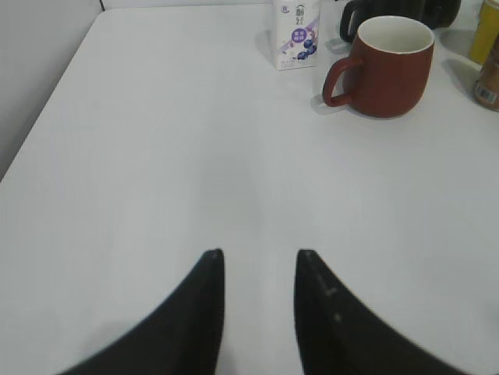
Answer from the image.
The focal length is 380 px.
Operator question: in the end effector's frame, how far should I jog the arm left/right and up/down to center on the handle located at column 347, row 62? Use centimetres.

9.7cm to the right; 3.9cm up

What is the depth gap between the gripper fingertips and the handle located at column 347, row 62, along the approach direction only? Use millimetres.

318mm

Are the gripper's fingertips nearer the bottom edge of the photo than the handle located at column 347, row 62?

yes

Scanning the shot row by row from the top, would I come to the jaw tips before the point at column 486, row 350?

yes

